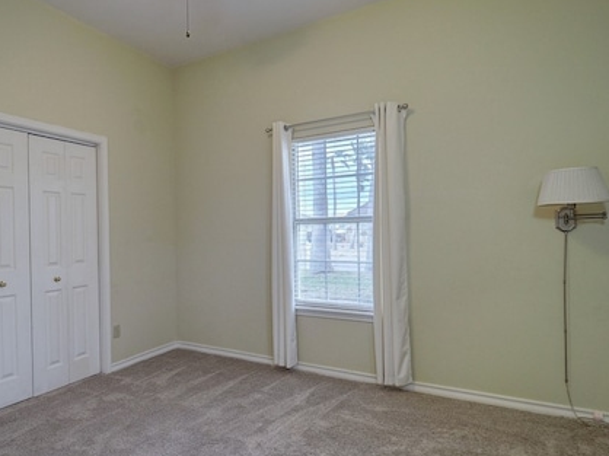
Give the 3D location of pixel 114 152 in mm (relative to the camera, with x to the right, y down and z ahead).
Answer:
(-1743, -686, 3428)

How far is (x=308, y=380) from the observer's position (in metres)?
3.28

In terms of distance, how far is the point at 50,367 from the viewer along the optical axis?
2.84 m

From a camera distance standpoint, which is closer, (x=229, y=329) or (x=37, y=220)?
(x=37, y=220)

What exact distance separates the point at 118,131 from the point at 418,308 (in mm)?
2983

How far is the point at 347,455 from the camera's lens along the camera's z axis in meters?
2.19

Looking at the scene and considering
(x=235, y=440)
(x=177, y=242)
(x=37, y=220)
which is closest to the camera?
(x=235, y=440)

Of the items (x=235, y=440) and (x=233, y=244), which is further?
(x=233, y=244)

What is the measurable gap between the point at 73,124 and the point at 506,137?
3.24 m

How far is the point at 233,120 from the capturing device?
3827 millimetres

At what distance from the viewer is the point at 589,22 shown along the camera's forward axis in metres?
2.79

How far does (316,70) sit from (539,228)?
6.76ft

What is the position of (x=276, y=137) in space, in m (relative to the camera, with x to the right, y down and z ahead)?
(-0.28, -0.78, 3.51)

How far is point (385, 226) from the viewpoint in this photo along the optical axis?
3136 millimetres

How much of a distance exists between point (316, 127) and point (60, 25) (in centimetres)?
223

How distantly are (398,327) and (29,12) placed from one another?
11.9 feet

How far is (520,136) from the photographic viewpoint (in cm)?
292

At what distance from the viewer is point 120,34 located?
340cm

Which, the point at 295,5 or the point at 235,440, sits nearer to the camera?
the point at 235,440

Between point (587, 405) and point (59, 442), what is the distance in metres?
3.26

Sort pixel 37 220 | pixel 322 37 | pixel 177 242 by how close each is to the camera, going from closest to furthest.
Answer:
pixel 37 220 → pixel 322 37 → pixel 177 242

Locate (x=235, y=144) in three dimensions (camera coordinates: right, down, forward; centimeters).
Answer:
(-70, -80, 382)

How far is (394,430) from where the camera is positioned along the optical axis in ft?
8.20
